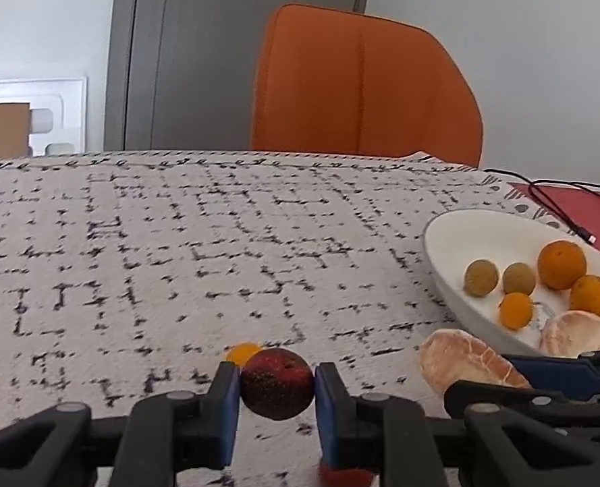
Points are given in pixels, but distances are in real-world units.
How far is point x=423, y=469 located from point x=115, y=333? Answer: 208 millimeters
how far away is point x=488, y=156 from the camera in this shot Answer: 1236 millimeters
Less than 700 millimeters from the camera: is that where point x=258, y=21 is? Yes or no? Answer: no
